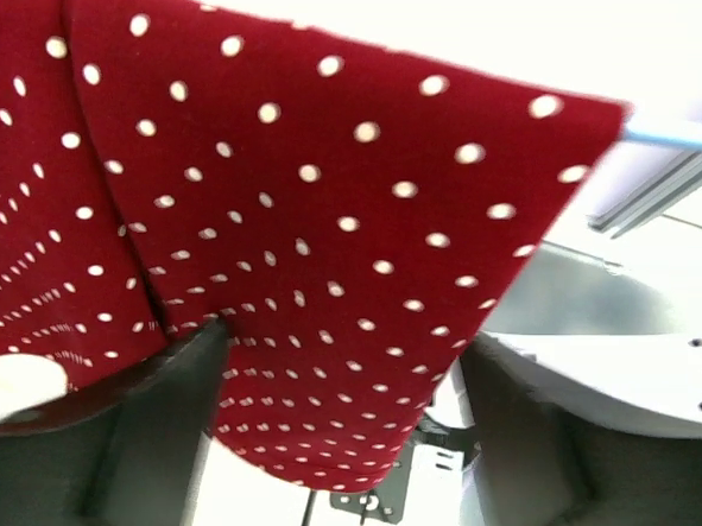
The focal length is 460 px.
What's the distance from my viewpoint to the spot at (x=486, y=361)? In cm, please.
About 10.9 cm

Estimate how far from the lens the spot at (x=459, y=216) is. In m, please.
About 0.087 m

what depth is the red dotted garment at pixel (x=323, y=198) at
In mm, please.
About 93 mm

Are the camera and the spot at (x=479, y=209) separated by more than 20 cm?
No

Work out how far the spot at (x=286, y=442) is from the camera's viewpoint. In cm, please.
About 16.6 cm

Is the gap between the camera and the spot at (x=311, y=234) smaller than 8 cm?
No

